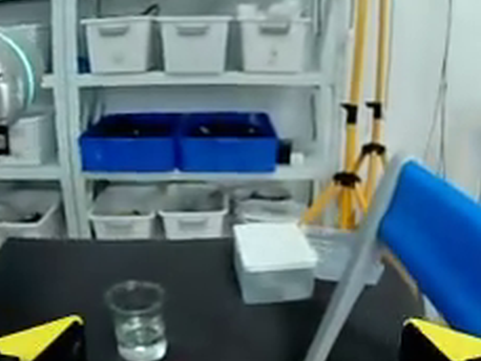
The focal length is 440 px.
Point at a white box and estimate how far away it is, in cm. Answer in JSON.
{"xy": [192, 36], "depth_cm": 168.9}
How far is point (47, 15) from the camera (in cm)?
205.8
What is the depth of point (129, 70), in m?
1.762
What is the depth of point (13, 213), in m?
1.968
